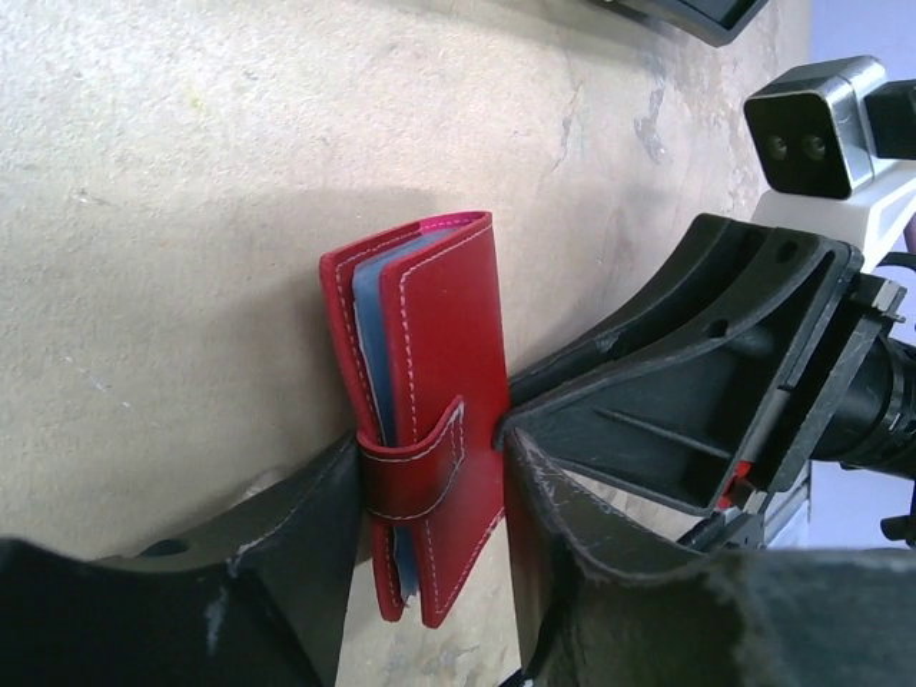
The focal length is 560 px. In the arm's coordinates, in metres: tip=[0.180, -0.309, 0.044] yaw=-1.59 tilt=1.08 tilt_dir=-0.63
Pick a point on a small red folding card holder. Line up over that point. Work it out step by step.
Small red folding card holder: pixel (431, 379)
Spot straight below the gripper: (434, 442)
Gap right in the image ≈ -0.004 m
Gap up in the image ≈ 0.017 m
Image right, in the arm's axes = (cos(yaw), sin(yaw)) = (cos(-1.59), sin(-1.59)) = (-0.019, -1.000)
Image up, in the arm's axes = (-sin(yaw), cos(yaw)) = (1.000, -0.019)
Move = gap right * image right + gap up * image up = -0.004 * (-0.019, -1.000) + 0.017 * (1.000, -0.019) = (0.017, 0.004) m
New position = tip + move = (0.180, -0.309) + (0.017, 0.004) = (0.197, -0.305) m
Length of the move = sqrt(0.017^2 + 0.004^2) = 0.017 m
Lined up already (within 0.02 m)? 0.017 < 0.02, so yes
